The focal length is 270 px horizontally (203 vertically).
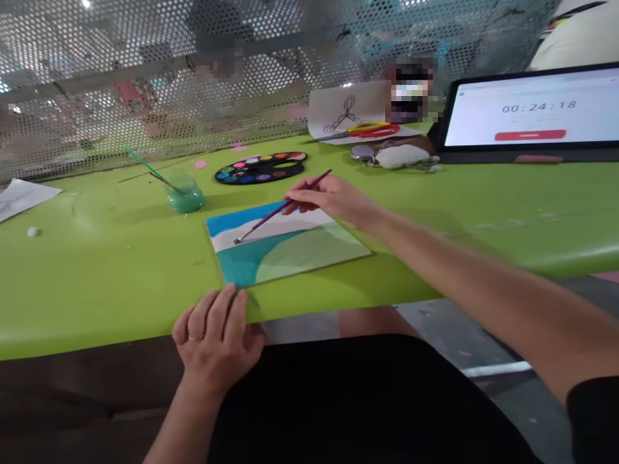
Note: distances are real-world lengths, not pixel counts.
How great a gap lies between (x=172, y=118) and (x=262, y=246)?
919 millimetres

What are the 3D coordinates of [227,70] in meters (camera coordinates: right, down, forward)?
(-0.353, -0.962, 1.108)

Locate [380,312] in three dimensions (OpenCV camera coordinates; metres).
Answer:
(0.139, 0.224, 0.640)

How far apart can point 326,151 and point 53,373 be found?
1169 millimetres

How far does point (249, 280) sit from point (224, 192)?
0.278m

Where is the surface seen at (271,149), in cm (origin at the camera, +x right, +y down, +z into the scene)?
(-9.3, -27.5, 66.3)

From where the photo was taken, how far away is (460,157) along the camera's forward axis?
0.576 meters

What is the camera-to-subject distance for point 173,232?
39.5 centimetres

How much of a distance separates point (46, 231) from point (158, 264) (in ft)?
1.009

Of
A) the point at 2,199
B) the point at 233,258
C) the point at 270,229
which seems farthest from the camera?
the point at 2,199

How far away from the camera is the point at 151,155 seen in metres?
0.657

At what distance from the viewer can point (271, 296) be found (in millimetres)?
303

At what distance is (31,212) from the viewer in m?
0.449

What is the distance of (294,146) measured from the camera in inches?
26.42

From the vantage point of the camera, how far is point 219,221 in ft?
1.369

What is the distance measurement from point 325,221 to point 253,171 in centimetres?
25.3

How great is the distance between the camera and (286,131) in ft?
2.507

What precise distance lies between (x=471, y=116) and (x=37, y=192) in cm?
97.4

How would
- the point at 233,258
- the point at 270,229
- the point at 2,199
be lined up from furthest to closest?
the point at 2,199 → the point at 270,229 → the point at 233,258

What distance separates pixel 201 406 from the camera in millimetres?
269

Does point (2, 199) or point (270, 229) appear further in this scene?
point (2, 199)

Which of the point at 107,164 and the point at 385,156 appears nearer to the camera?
the point at 385,156
